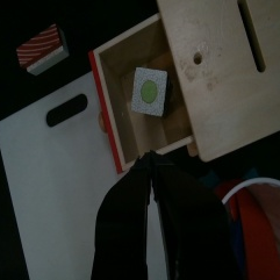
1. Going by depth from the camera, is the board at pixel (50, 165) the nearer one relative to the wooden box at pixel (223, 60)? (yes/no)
No
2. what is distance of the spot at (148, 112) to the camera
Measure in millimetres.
Roughly 205 millimetres.
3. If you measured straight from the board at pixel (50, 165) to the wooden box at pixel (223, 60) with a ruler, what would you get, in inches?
approx 11.6 inches
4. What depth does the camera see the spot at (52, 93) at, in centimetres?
It's roughly 32.4 centimetres from the lens.
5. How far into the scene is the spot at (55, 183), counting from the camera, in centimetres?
Looks like 32.0 centimetres.
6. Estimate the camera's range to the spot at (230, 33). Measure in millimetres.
The camera is 176 millimetres from the spot at (230, 33).
